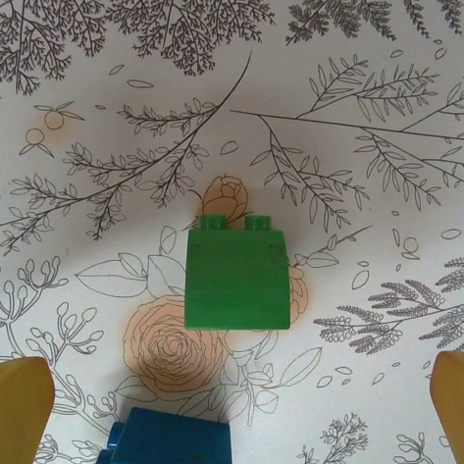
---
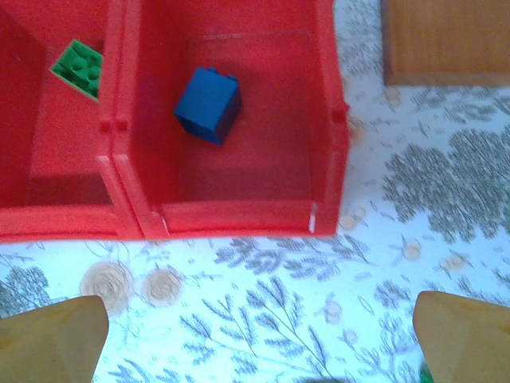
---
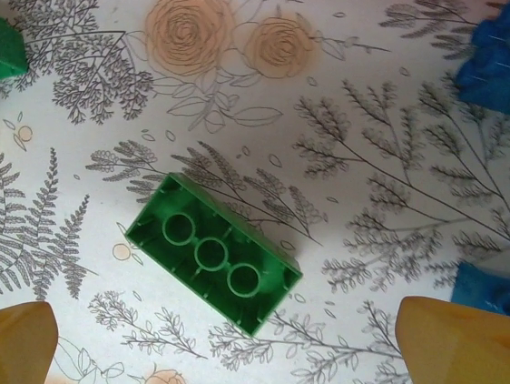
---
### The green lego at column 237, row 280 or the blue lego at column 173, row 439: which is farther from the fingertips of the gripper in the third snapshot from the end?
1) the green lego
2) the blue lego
2

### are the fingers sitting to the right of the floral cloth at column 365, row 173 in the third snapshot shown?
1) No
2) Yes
1

